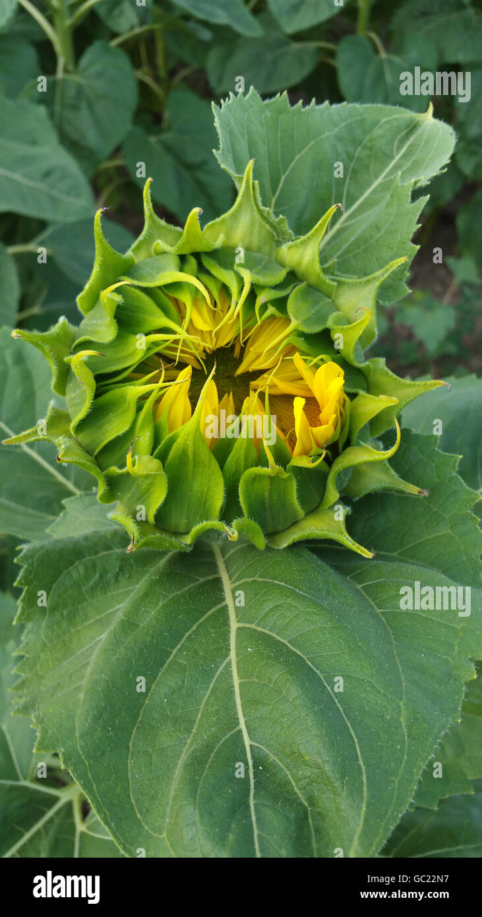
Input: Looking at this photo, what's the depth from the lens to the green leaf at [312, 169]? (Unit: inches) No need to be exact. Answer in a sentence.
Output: The distance from the camera to the green leaf at [312, 169] is 16 inches.
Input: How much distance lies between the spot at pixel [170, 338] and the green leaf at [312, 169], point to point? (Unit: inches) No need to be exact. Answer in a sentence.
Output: Measured in 3D, the distance from the spot at pixel [170, 338] to the green leaf at [312, 169] is 4 inches.
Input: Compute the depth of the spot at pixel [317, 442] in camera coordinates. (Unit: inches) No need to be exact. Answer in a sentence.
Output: The camera sees the spot at pixel [317, 442] at a depth of 13 inches.
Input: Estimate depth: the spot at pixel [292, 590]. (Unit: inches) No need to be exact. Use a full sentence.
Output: The camera's distance to the spot at pixel [292, 590] comes out to 14 inches.
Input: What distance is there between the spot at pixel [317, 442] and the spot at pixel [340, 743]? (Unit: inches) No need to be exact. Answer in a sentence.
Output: Taking depth into account, the spot at pixel [317, 442] and the spot at pixel [340, 743] are 3 inches apart.
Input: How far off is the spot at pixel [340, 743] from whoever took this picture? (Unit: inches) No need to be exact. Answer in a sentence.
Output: The scene depth at the spot at pixel [340, 743] is 13 inches.
